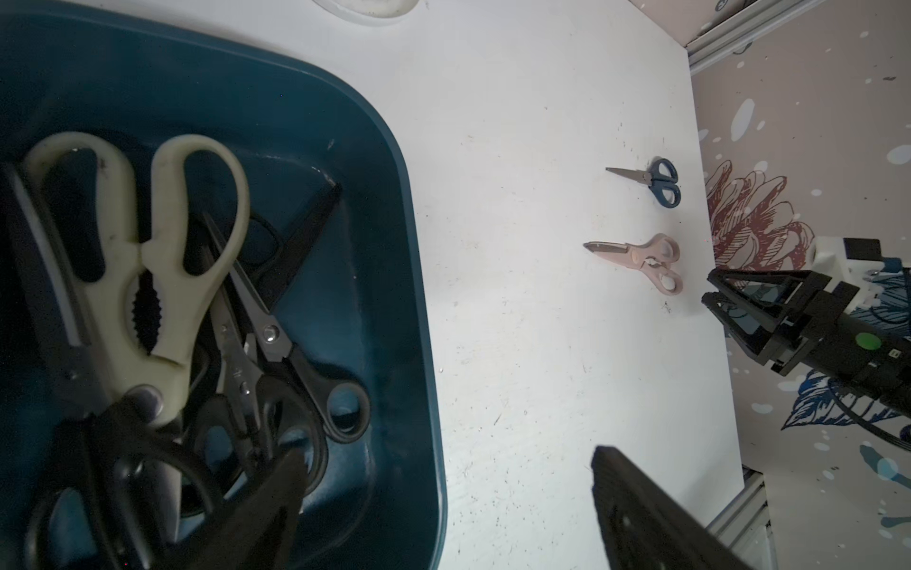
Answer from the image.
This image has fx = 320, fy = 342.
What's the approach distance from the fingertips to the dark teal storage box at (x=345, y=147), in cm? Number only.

13.0

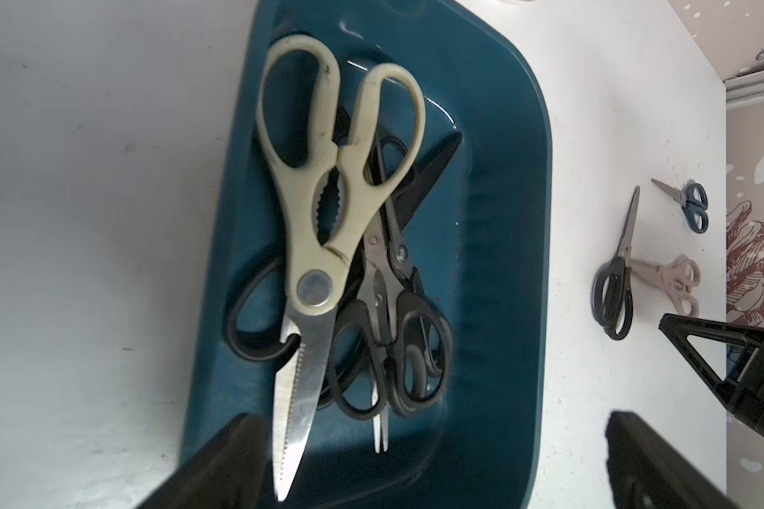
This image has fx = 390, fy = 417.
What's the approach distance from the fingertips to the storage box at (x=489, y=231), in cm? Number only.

14.9

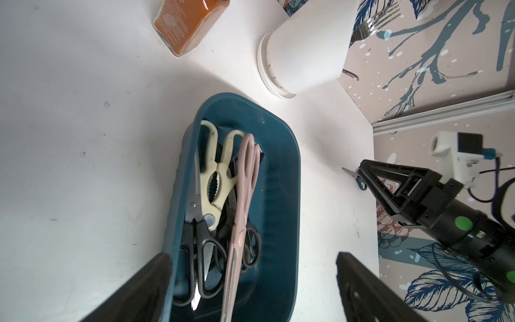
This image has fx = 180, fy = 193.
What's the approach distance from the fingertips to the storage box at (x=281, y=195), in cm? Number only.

15.6

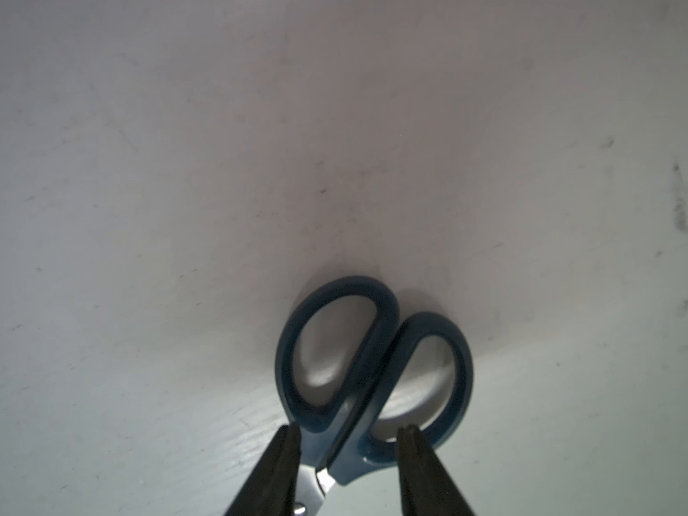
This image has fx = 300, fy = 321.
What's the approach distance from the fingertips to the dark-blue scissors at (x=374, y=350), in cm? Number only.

2.1

